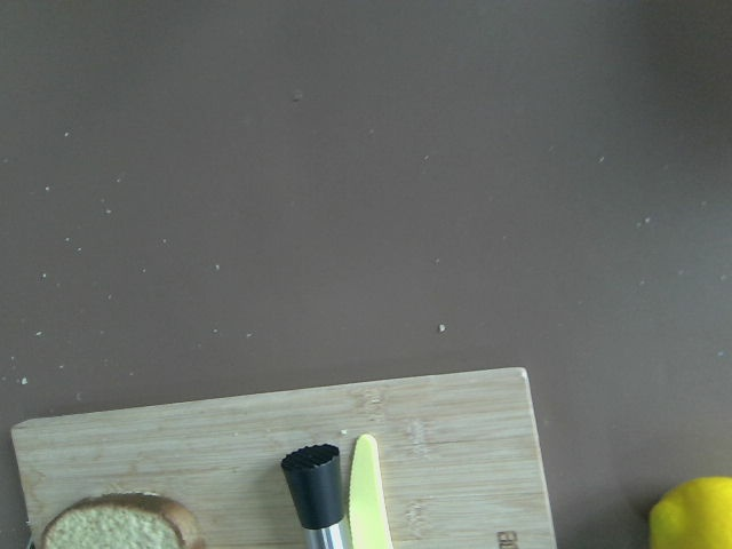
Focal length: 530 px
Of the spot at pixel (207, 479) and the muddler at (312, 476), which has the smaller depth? muddler at (312, 476)
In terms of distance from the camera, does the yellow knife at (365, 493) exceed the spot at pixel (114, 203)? no
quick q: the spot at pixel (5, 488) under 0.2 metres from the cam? no
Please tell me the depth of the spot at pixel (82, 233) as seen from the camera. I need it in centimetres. 34.2
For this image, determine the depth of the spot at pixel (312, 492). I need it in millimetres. 269
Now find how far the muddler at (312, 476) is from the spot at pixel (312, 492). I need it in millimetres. 9
